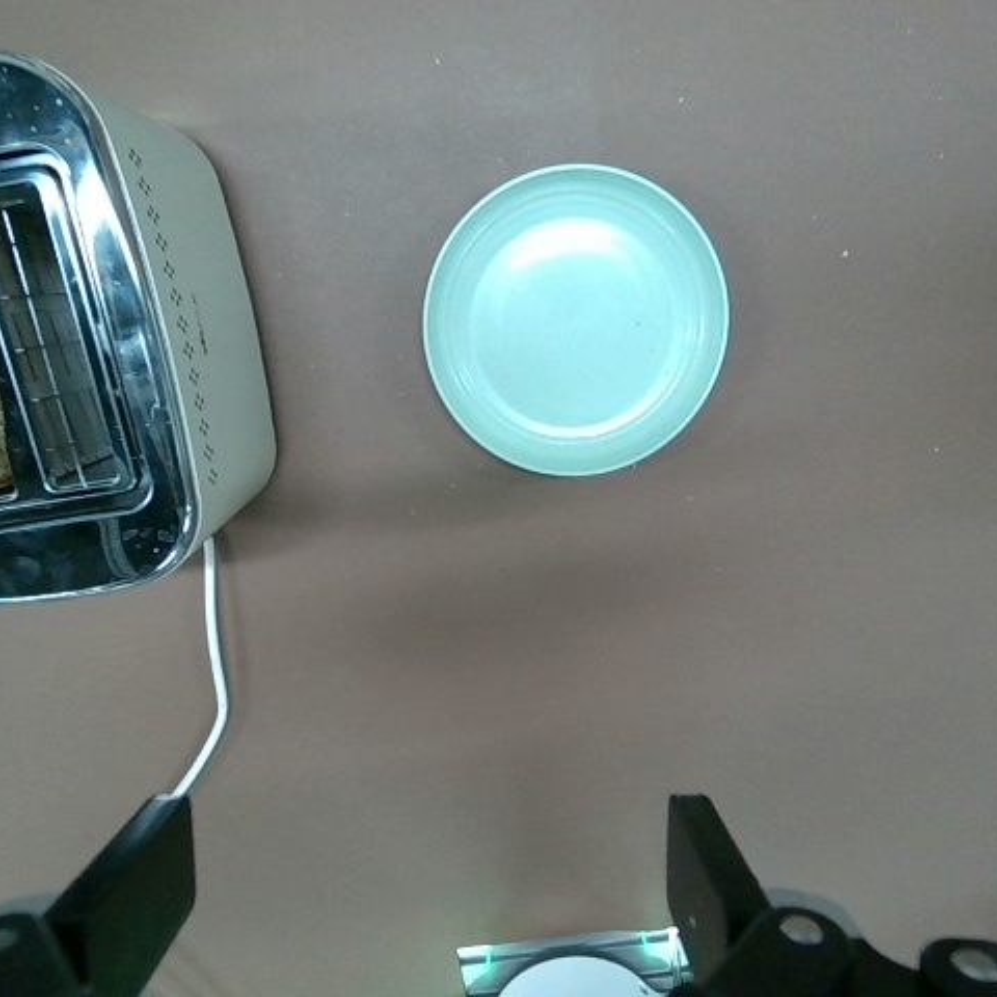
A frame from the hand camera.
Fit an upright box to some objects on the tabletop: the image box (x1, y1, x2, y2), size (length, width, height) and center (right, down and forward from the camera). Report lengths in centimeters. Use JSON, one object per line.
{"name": "mint green plate", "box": [424, 164, 729, 476], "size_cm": [19.4, 19.3, 2.0], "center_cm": [5.1, -11.5, 53.9]}

